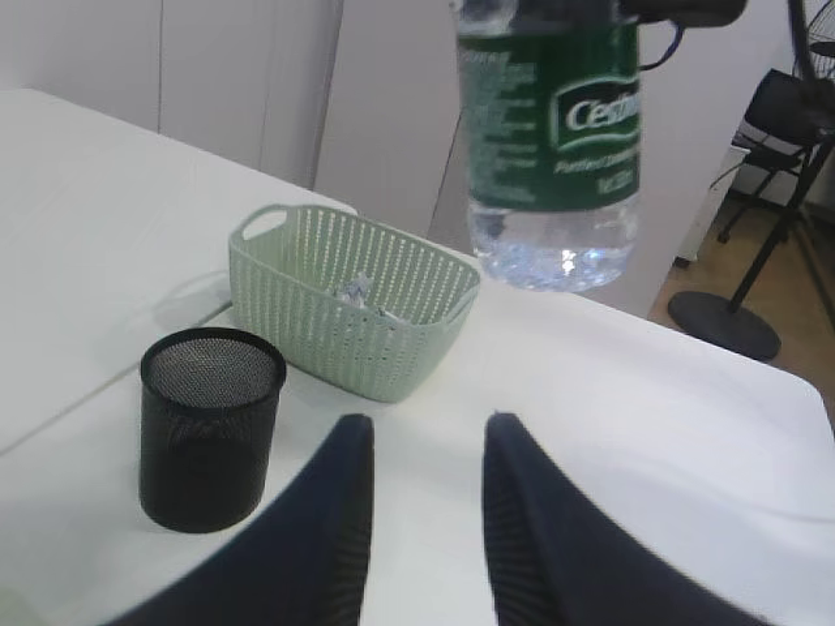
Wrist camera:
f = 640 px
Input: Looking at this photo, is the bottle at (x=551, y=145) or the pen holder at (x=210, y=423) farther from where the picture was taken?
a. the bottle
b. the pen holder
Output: b
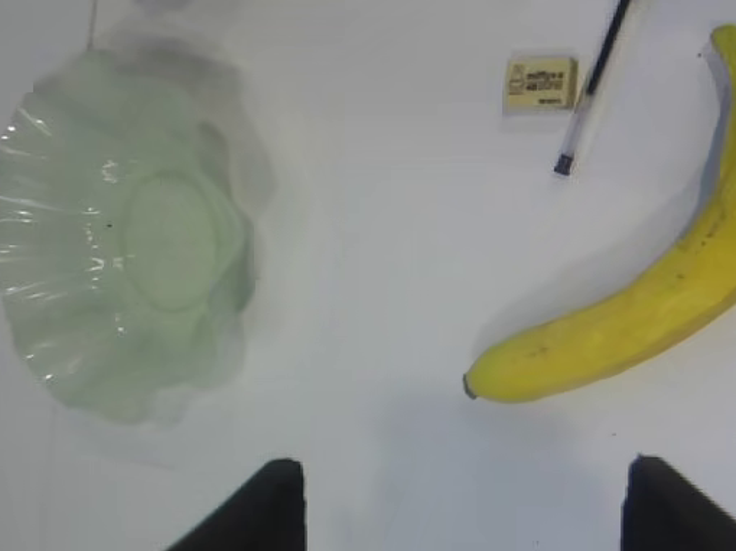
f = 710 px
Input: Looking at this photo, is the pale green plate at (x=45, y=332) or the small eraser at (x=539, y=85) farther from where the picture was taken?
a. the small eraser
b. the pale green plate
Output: b
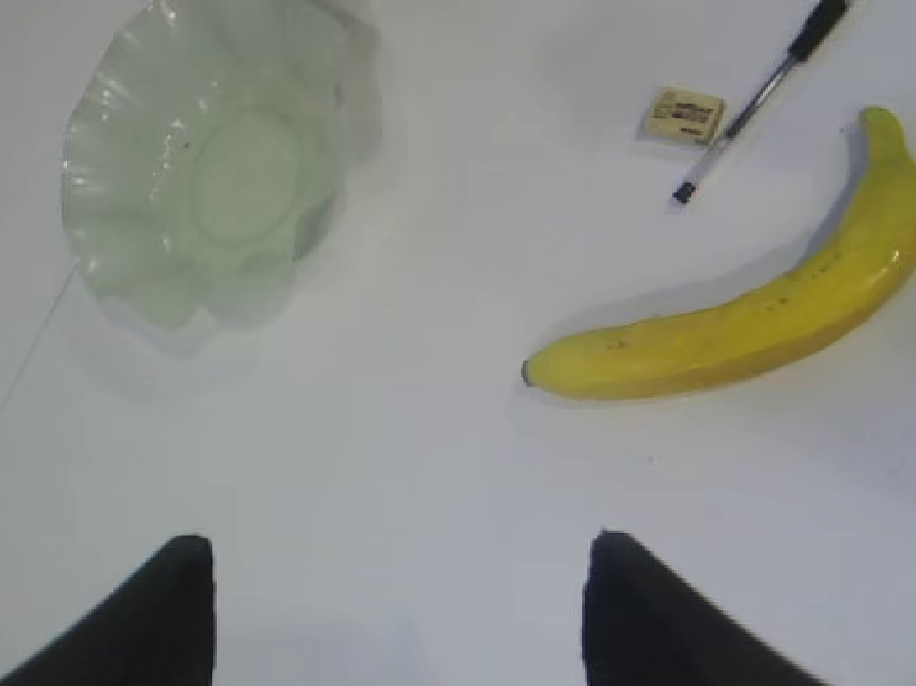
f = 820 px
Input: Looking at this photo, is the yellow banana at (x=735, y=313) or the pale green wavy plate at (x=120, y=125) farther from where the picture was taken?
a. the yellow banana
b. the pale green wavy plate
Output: b
